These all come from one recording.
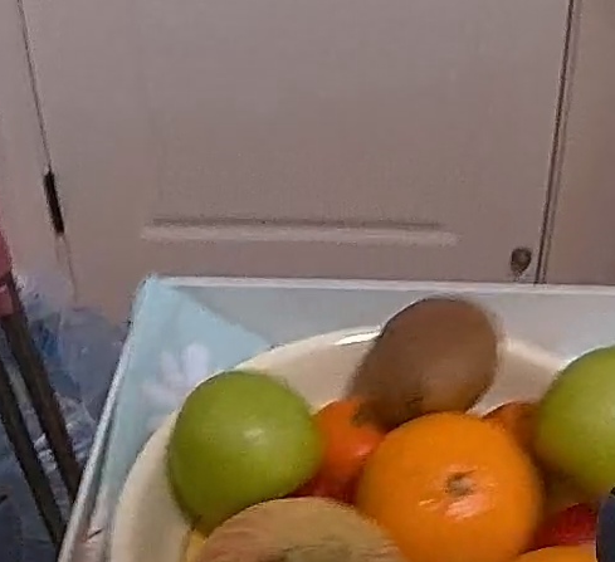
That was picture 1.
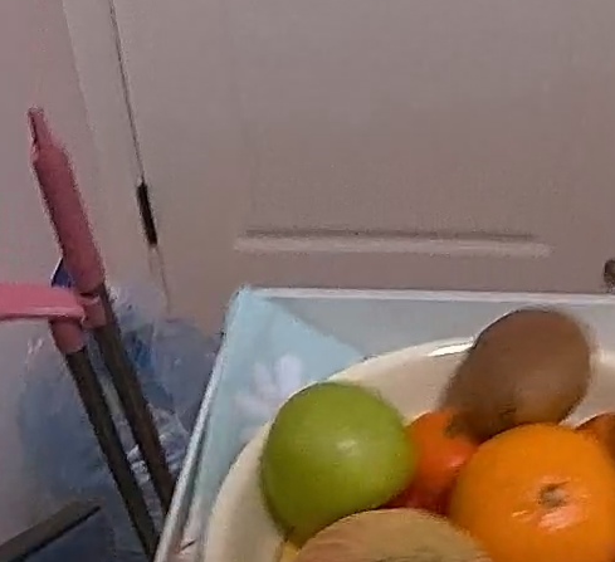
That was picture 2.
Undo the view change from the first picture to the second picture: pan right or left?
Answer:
right
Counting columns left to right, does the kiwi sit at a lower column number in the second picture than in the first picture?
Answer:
no
